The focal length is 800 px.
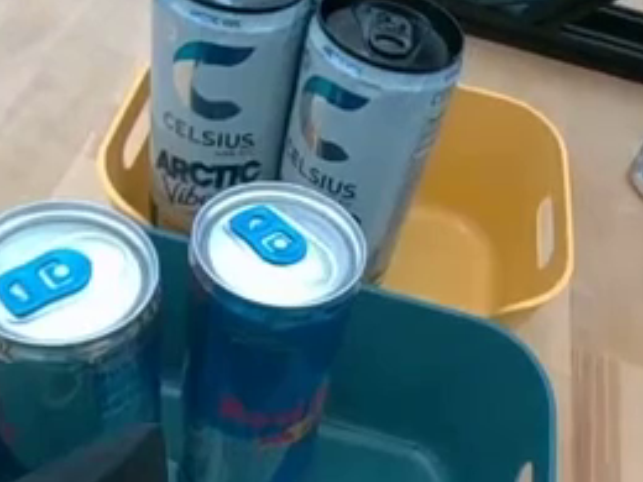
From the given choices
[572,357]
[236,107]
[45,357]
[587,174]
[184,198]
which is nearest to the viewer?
[45,357]

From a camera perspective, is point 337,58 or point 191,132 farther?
point 191,132

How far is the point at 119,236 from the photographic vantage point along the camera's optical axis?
23.4 centimetres

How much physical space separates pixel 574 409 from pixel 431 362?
10.7cm

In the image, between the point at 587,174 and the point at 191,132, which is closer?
the point at 191,132

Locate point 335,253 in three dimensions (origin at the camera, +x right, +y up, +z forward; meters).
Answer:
(0.004, -0.004, 0.242)

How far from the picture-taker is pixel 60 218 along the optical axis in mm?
234

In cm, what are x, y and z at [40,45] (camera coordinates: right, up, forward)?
(-17.3, 11.9, 51.9)

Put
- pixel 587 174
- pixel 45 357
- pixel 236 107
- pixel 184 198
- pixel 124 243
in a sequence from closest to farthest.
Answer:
pixel 45 357 → pixel 124 243 → pixel 236 107 → pixel 184 198 → pixel 587 174

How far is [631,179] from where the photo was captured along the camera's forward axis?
525 millimetres

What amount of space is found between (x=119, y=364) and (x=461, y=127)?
26.1cm

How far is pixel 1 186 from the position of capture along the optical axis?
16.84 inches

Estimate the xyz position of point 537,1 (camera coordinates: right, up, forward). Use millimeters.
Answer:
(162, 178, 608)

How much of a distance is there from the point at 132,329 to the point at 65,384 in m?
0.023

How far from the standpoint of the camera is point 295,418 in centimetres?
26.5

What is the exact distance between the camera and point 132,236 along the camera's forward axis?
234 mm

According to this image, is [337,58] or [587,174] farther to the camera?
[587,174]

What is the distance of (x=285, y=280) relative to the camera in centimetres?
23.2

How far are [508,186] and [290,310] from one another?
0.237 m

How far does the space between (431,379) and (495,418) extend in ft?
0.104

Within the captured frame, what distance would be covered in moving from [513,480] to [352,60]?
0.163 metres

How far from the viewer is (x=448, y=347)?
0.318m

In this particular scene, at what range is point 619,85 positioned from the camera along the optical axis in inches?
23.95
